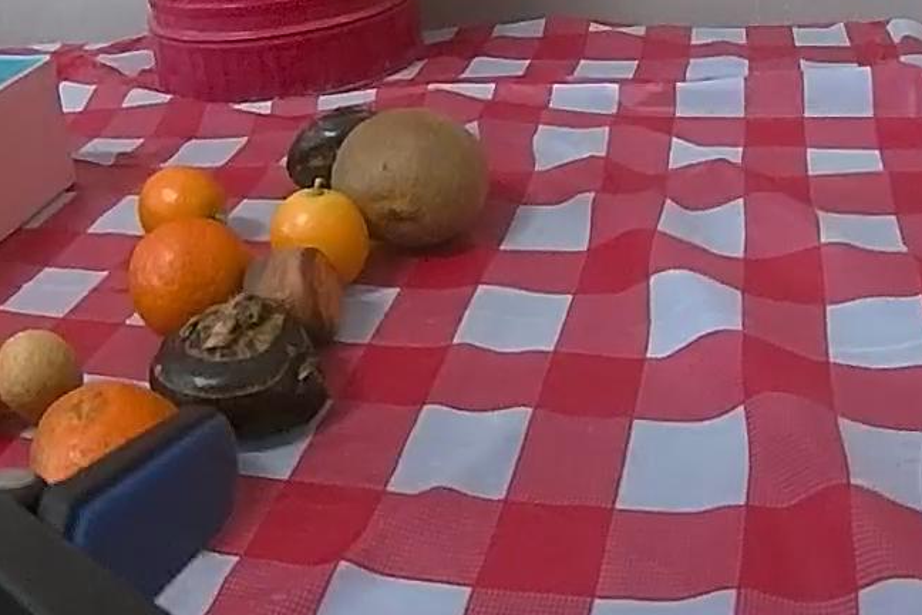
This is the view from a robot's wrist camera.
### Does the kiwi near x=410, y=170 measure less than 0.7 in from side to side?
no

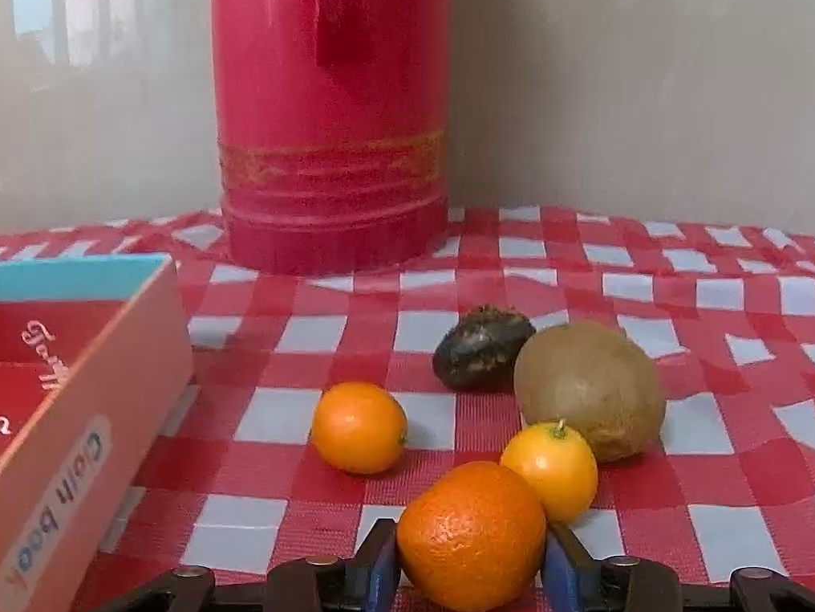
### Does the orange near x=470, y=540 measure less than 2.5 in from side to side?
yes

